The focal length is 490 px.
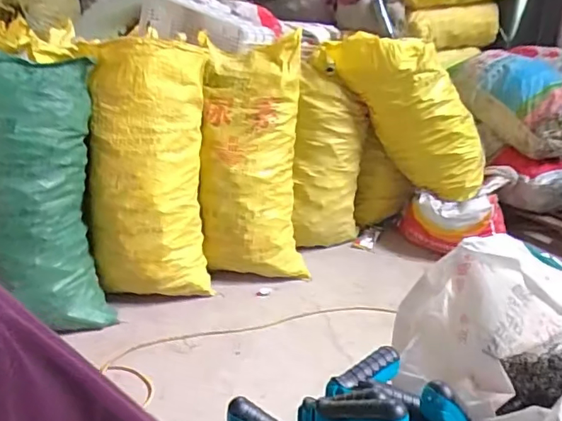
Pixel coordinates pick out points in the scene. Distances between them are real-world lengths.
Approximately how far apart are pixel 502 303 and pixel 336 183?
45.83 inches

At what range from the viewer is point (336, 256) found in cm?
206.3

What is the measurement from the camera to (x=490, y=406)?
0.701 m

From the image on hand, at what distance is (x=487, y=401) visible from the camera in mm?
703

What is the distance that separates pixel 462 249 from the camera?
0.831 metres

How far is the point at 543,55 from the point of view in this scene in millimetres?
2351

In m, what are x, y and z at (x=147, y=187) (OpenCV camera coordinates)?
(-0.417, -0.072, 1.535)

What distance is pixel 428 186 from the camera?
6.648 feet

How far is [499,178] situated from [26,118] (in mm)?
1740

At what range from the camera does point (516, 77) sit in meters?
2.147

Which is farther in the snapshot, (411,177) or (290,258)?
(411,177)

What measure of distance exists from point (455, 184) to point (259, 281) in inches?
34.51

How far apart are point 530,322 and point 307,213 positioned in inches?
47.67

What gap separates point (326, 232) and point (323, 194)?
159 mm

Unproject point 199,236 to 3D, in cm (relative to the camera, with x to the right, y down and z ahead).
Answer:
(-28.7, 9.0, 172.9)

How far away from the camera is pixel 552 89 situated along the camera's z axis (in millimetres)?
2004

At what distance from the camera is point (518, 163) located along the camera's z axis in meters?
2.085

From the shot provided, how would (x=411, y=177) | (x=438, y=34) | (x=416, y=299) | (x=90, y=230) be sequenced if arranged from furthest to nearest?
(x=438, y=34) → (x=411, y=177) → (x=90, y=230) → (x=416, y=299)

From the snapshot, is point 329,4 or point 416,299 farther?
point 329,4

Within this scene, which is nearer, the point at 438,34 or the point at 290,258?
the point at 290,258

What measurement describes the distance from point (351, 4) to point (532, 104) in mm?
1008

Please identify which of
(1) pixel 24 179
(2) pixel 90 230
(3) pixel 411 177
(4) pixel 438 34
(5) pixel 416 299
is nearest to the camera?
(5) pixel 416 299

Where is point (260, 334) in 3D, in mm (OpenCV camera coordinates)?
(-64, 391, 1544)
